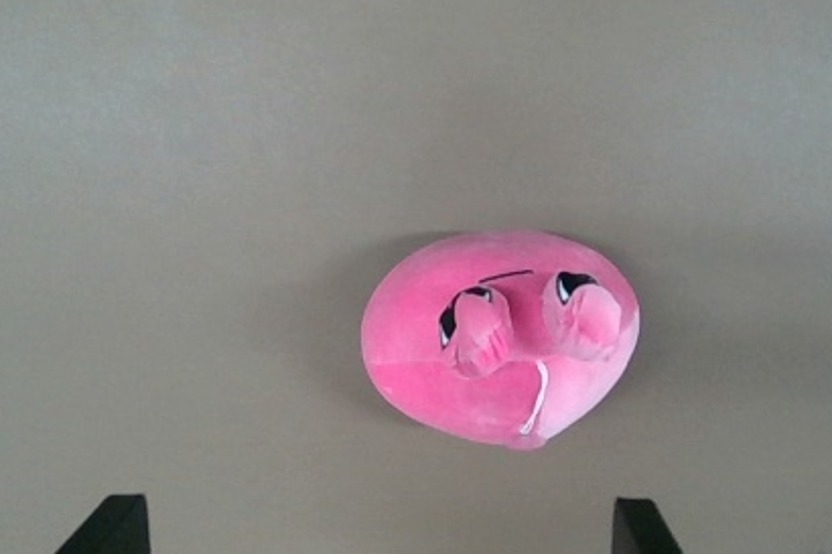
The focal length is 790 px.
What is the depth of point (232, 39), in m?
0.593
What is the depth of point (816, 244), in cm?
63.5
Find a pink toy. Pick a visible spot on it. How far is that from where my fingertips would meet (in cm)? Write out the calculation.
Where the fingertips would meet: at (381, 545), depth ≈ 16.4 cm
Pink toy: at (498, 335), depth ≈ 43.3 cm
Forward = object depth - fingertip depth = 43.3 - 16.4 = 26.9 cm
Right of the fingertips ≈ 4.7 cm
Down from the fingertips ≈ -1.4 cm
Total distance = √(forward² + right² + down²) = √(26.9² + 4.7² + (-1.4)²) = 27.3 cm
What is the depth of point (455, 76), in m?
0.605
